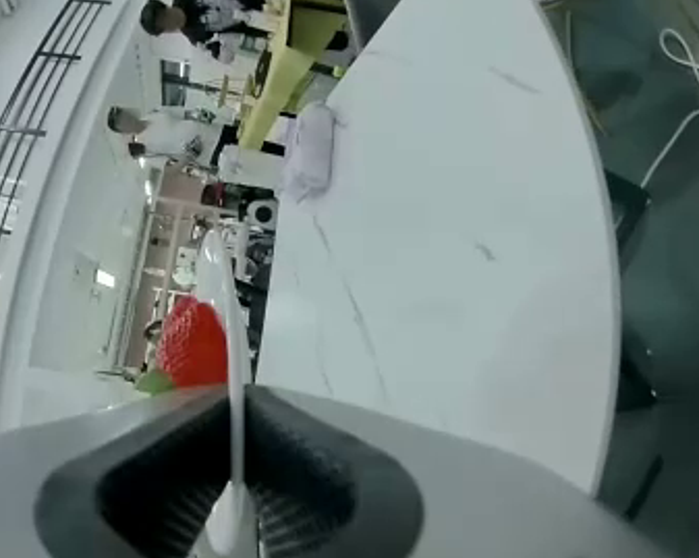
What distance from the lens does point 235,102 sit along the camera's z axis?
188.4 centimetres

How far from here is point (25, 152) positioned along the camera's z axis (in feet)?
7.038

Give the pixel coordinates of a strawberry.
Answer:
(189, 349)

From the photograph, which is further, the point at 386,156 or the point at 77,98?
the point at 77,98

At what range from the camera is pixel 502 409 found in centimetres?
22.9

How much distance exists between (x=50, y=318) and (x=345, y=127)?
3703 mm

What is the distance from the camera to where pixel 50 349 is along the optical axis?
2413mm

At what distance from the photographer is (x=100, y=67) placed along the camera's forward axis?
8.350ft

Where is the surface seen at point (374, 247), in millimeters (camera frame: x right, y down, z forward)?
(32, -39, 412)

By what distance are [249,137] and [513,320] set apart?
1.934 metres

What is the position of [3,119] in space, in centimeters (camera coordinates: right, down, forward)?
(-405.2, -190.0, 192.8)

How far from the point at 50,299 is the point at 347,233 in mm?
3587

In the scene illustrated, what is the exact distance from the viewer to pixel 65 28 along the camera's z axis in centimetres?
228.4

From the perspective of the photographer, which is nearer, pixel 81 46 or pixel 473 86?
pixel 473 86

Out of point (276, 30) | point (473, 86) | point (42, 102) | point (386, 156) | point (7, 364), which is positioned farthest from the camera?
point (42, 102)

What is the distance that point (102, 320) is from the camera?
11.009ft

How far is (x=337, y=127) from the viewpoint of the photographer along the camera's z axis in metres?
0.552

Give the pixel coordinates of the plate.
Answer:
(235, 322)

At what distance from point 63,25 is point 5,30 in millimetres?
1053
